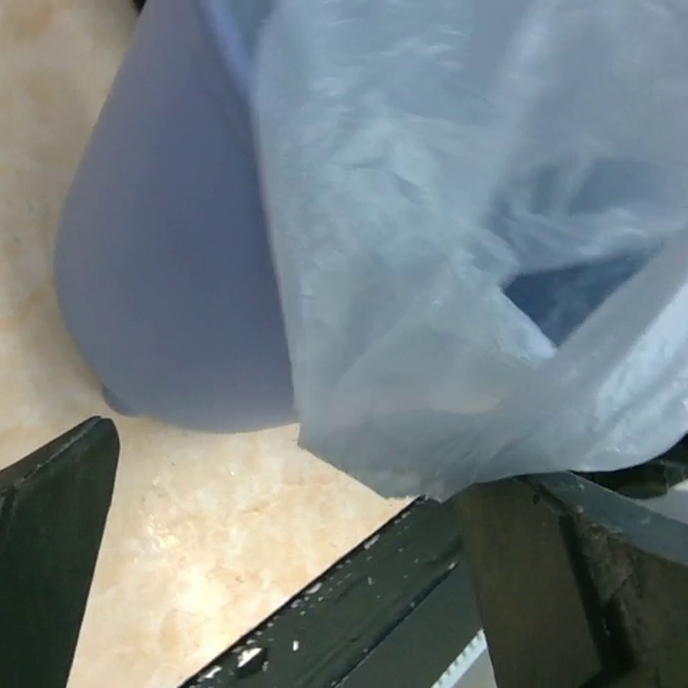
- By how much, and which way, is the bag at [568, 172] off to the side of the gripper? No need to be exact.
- Right: 7 centimetres
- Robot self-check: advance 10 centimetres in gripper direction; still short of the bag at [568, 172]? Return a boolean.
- False
